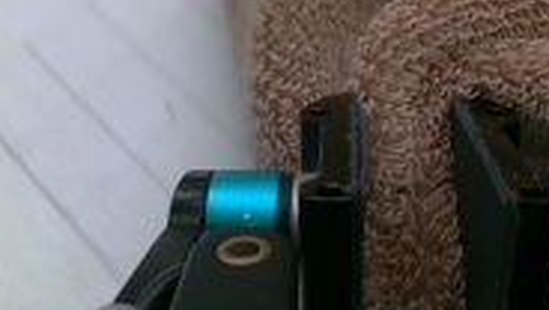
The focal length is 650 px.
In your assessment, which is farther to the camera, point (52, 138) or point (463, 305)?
point (52, 138)

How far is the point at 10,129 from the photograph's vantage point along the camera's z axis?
0.544 ft

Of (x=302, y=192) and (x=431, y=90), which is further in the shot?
(x=431, y=90)

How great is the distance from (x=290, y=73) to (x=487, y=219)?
0.05 meters

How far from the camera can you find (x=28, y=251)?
15.2 centimetres

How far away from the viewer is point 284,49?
12.4 centimetres

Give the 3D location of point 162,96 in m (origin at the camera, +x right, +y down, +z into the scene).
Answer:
(-0.027, -0.015, 0.165)

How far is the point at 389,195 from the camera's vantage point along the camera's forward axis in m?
0.10

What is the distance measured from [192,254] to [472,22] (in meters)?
0.07

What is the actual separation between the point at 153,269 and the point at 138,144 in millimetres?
88

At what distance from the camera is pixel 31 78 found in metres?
0.17

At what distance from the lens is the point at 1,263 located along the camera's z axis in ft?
0.50

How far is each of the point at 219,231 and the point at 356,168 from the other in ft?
0.07

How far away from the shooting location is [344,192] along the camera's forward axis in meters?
0.08

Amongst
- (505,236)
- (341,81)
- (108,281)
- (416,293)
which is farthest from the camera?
(108,281)

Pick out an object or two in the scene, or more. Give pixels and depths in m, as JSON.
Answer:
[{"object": "towel", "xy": [410, 254], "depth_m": 0.099}]

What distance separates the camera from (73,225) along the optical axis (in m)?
0.15

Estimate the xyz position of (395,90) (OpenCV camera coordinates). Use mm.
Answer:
(21, -11, 111)
